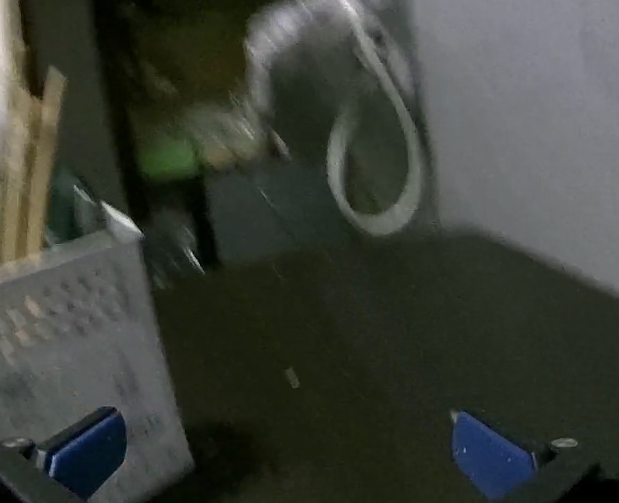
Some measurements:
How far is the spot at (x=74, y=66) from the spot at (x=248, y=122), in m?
0.83 m.

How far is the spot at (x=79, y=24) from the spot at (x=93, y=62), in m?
0.20 m.

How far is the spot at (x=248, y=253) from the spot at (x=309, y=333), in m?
0.97 m.

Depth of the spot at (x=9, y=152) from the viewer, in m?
0.24 m.

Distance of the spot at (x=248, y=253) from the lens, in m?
1.41 m.

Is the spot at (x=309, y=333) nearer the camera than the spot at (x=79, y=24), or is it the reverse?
The spot at (x=309, y=333).

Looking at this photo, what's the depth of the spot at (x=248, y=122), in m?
2.23 m.

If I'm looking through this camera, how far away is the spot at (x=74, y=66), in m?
2.00 m.

